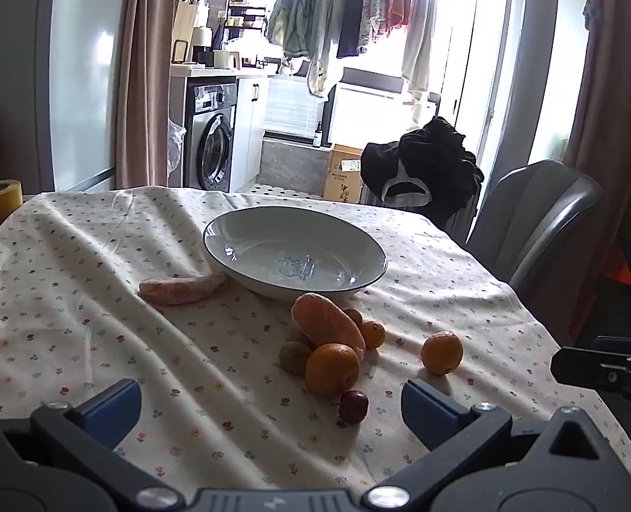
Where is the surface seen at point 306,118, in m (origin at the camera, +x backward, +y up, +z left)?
(-2.928, 1.063, 0.055)

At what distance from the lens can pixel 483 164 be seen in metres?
1.578

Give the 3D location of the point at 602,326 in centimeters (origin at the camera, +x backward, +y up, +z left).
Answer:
(-117.0, -23.1, -108.3)

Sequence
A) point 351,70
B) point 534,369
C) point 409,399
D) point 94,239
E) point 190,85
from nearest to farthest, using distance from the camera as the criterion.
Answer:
point 409,399 < point 534,369 < point 94,239 < point 190,85 < point 351,70

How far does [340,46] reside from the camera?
1.998 metres

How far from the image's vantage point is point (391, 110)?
2.706 metres

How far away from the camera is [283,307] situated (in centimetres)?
38.5

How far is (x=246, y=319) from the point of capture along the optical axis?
361 mm

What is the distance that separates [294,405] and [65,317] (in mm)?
223

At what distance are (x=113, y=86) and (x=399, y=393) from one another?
1.258 m

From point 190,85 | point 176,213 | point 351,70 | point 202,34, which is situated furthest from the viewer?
point 351,70

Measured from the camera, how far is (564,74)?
42.32 inches

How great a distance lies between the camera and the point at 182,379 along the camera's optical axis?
0.280 metres

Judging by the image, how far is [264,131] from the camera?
293.6 cm

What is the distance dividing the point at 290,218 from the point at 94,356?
0.311 metres

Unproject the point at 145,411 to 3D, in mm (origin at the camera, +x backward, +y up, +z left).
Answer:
(-246, -110, 119)

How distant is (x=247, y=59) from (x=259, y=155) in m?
0.742

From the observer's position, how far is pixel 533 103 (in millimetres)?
1194

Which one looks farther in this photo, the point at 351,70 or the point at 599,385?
the point at 351,70

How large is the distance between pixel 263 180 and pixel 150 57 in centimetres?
189.6

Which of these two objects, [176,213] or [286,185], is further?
[286,185]

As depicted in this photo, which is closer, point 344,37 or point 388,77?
point 344,37

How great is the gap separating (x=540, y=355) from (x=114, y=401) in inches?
17.15
